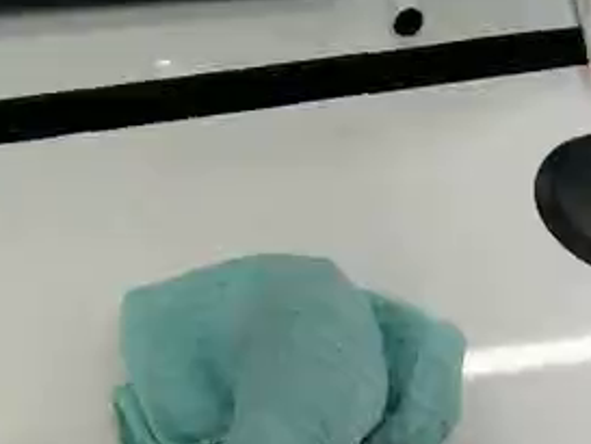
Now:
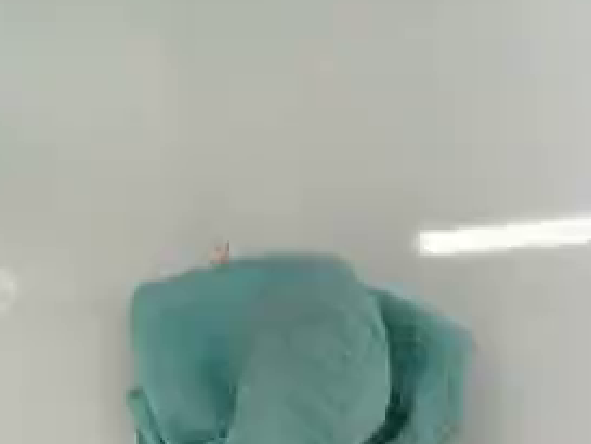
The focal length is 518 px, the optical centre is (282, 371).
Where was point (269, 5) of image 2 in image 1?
[173, 225]
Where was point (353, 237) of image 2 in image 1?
out of view
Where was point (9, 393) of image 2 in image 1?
out of view
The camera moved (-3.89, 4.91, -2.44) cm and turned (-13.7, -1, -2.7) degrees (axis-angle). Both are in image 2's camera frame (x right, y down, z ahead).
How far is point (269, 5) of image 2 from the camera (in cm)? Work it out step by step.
Same point in image 1: (173, 225)
Lens distortion: small
Without the rotation = (173, 225) rotated by (13.7, 1, 2.7) degrees = (182, 74)
Shift in x = 182 - 269 = -87 px
Pixels from centre = 182 - 282 = -100 px
Depth = (focal length · move right - pixels from centre · move ahead) / shift = (518 · (-3.89) - (-100) · (-2.44)) / (-87) = (-2015.02 - 244) / (-87) = -2259.02 / (-87) = 26.0 cm
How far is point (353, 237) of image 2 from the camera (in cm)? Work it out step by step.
Same point in image 1: out of view, so can't triangulate
Depth ≈ 24.1 cm
